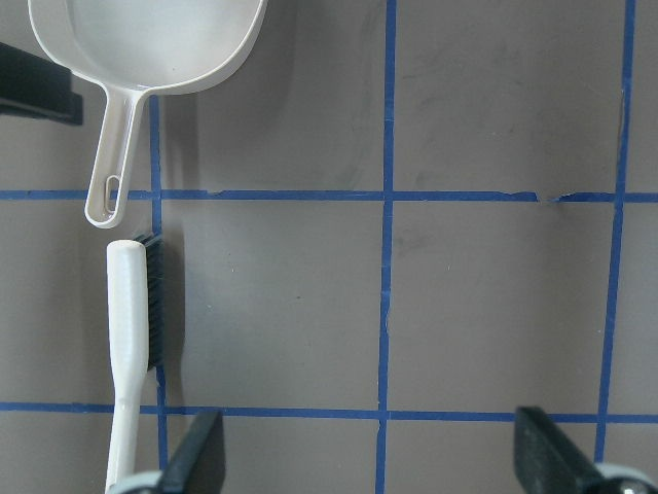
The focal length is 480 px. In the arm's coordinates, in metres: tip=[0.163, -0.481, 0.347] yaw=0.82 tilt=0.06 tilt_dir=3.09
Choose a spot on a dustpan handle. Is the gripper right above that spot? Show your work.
Dustpan handle: pixel (113, 167)
Where the gripper would land: (356, 285)
Error right in the picture ≈ -0.228 m
Error up in the picture ≈ 0.125 m
Picture right, in the arm's axes = (cos(yaw), sin(yaw)) = (cos(0.82), sin(0.82)) = (0.682, 0.731)
Picture up, in the arm's axes = (-sin(yaw), cos(yaw)) = (-0.731, 0.682)
Move = error right · picture right + error up · picture up = -0.228 · (0.682, 0.731) + 0.125 · (-0.731, 0.682) = (-0.247, -0.081) m
Target = tip + move = (0.163, -0.481) + (-0.247, -0.081) = (-0.084, -0.562) m
Distance to move = √((-0.247)² + (-0.081)²) = 0.260 m
Lined up (within 0.02 m)? 0.260 ≥ 0.02, so no
